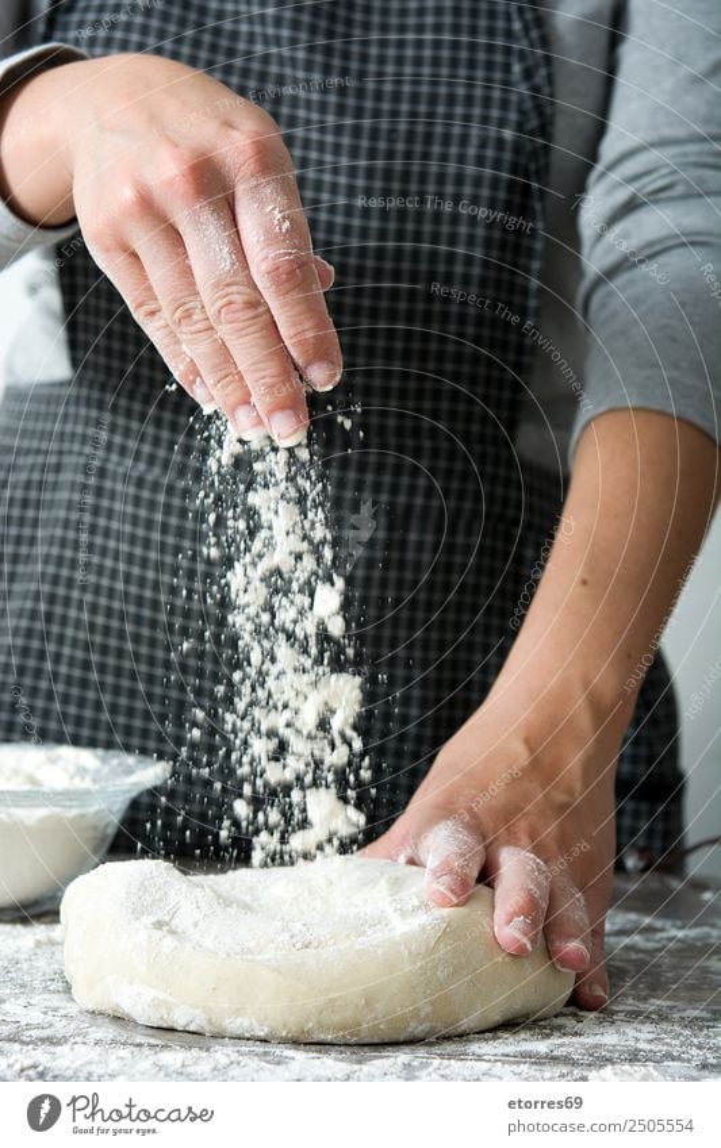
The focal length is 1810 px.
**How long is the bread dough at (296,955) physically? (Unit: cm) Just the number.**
20.5

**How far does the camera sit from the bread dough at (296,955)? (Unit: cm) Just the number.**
71.8

